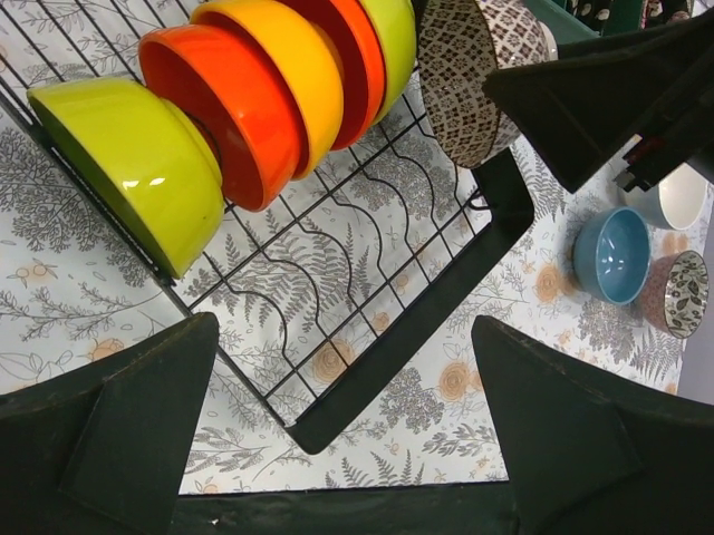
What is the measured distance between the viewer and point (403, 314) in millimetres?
398

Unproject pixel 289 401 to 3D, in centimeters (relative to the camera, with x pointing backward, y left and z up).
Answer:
(-36.2, 4.9, -10.8)

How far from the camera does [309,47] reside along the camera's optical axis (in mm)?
234

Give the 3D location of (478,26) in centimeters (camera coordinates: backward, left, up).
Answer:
(-27.5, -8.3, 15.6)

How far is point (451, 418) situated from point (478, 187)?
0.237 m

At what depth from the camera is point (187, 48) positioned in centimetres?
20.3

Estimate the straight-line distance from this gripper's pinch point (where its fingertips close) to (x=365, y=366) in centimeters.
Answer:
22.6

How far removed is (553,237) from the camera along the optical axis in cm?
51.3

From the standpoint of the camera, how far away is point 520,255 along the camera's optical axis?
48.7 centimetres

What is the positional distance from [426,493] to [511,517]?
0.487 ft

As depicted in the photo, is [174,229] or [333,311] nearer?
[174,229]

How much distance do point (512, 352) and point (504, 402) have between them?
0.015 m

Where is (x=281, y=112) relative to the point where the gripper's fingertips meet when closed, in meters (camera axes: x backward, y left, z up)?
(-0.077, 0.033, 0.101)

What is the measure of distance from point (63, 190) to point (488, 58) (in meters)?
0.286

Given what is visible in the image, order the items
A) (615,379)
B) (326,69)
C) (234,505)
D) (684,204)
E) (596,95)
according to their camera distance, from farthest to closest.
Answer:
(684,204) > (234,505) > (326,69) > (596,95) > (615,379)

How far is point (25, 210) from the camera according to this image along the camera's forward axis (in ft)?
0.872

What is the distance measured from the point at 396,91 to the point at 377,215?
0.127 m

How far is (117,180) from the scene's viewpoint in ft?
0.597

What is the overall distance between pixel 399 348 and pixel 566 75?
23.1 cm

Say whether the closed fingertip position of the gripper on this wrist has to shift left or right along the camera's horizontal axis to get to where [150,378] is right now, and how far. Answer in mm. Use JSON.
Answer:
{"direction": "left", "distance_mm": 45}

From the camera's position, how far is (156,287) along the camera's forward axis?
1.005 feet

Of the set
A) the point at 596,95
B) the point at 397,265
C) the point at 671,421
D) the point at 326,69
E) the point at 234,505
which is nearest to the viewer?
the point at 671,421

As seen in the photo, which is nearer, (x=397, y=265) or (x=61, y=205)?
(x=61, y=205)

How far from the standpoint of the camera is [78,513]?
0.250ft

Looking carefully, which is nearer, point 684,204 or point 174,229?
point 174,229

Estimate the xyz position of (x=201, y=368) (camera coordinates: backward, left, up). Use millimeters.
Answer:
(-135, 45, -30)

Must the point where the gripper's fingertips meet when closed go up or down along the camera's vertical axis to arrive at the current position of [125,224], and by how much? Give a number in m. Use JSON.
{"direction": "up", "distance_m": 0.041}
